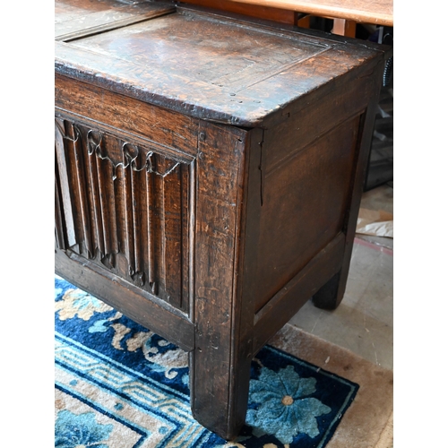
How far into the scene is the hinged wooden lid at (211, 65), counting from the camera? The range from the camera to the hinged wooden lid at (211, 65) is 1.66 m.
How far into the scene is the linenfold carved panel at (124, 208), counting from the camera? The range from the camera to the linenfold carved panel at (124, 208) is 1.75 m.
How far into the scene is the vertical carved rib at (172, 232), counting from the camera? The range from the camera to the vertical carved rib at (172, 232) is 1.69 m.
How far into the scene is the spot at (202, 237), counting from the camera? The range from the camera to the spot at (202, 237) is 1.63 m.
